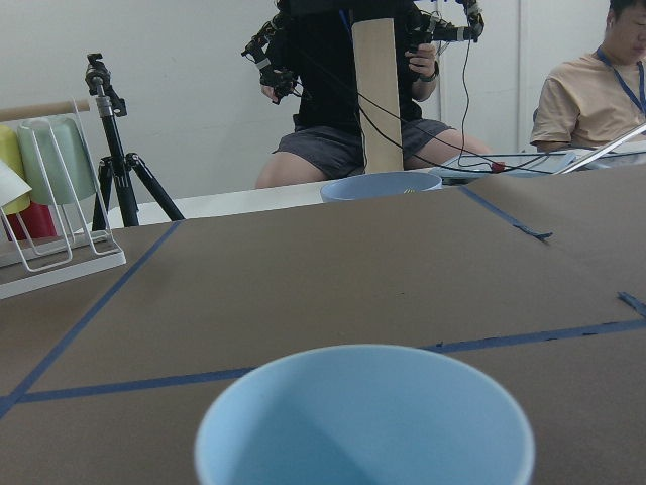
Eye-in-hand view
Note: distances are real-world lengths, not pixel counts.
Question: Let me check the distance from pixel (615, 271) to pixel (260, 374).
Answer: about 29.7 cm

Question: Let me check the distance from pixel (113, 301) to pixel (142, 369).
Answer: about 13.8 cm

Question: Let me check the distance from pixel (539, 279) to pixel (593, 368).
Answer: about 11.8 cm

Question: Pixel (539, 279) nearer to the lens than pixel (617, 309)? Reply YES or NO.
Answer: NO

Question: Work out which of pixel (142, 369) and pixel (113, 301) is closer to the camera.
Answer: pixel (142, 369)

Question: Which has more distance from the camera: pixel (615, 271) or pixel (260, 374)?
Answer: pixel (615, 271)

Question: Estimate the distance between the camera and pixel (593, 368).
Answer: about 25.1 cm

